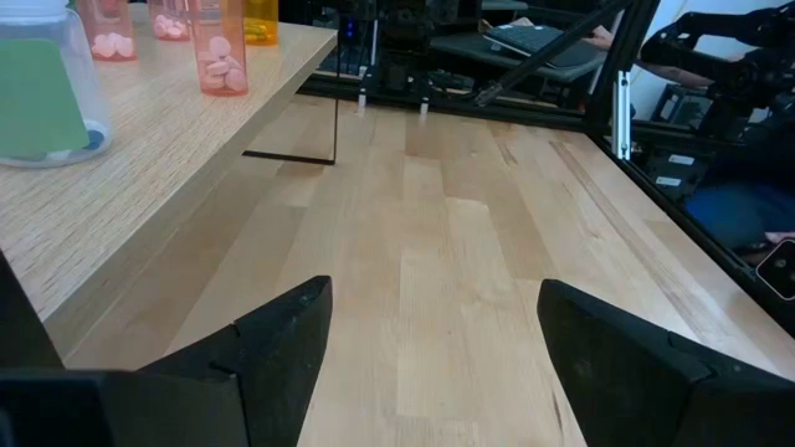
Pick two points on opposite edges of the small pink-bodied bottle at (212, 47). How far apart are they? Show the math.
True size ~ 2.3 cm
Edge pixels: (194, 49), (244, 45)
Apparent size = sqrt((244 - 194)**2 + (49 - 45)**2) = 50 px
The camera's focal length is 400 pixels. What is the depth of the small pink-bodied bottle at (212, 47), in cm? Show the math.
Depth = focal length * true size / apparent size = 400 * 2.3 / 50 = 18.4 cm
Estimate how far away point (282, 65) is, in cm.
26.7
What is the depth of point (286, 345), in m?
0.08
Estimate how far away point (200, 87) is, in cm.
20.1
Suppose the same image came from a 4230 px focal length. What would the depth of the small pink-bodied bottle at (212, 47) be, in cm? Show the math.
Depth = focal length * true size / apparent size = 4230 * 2.3 / 50 = 194.6 cm
